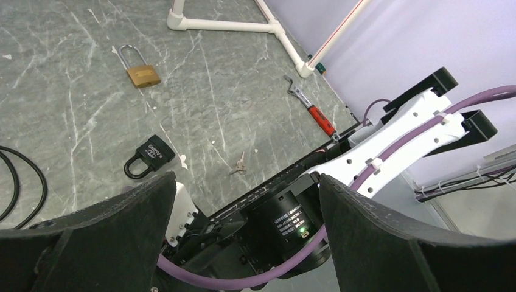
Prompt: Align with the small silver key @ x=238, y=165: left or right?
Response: Left.

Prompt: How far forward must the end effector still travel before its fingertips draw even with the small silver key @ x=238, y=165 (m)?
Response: Approximately 0.259 meters.

